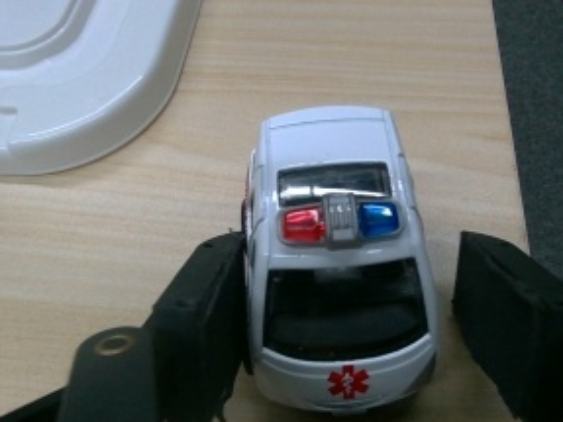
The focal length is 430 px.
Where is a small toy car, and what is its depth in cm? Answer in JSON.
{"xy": [340, 285], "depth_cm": 7.6}
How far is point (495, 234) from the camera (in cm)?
11.7
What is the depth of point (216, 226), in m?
0.12
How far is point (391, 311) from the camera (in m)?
0.07
